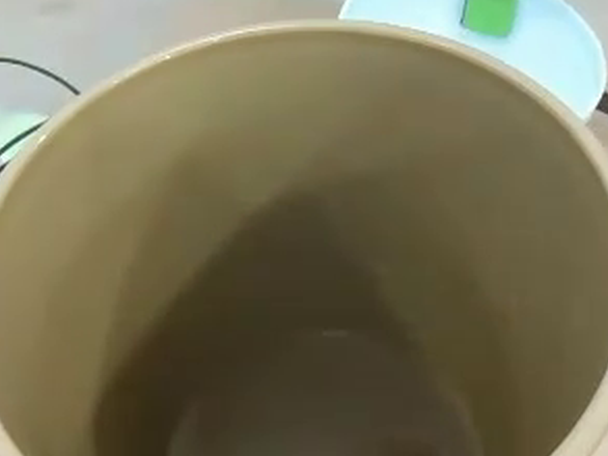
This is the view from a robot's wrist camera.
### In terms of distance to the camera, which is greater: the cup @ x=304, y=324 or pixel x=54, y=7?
pixel x=54, y=7

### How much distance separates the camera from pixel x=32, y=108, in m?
1.844 m

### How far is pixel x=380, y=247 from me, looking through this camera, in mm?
156 mm

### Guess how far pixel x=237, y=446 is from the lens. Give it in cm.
18.1 cm

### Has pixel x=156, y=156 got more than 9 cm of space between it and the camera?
yes

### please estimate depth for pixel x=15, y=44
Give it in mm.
2052 mm

